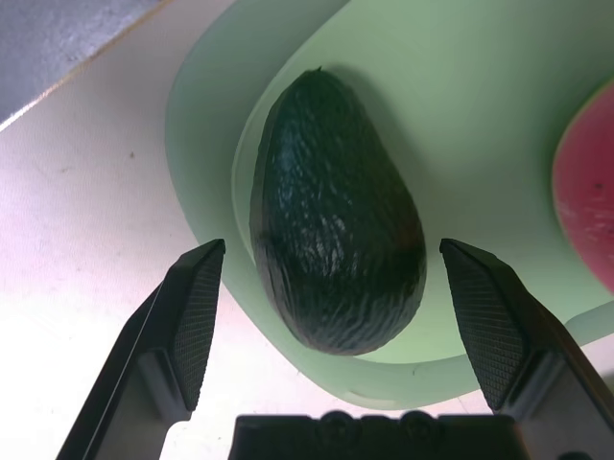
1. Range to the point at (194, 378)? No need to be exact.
3 inches
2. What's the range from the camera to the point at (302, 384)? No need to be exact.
8 inches
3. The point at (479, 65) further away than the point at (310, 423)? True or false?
true
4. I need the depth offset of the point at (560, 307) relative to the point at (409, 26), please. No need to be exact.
2 inches
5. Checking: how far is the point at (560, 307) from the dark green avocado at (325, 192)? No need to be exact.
5 inches
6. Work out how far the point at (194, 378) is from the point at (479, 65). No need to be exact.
5 inches
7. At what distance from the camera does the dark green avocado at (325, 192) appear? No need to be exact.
4 inches
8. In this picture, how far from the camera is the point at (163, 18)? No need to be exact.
5 inches
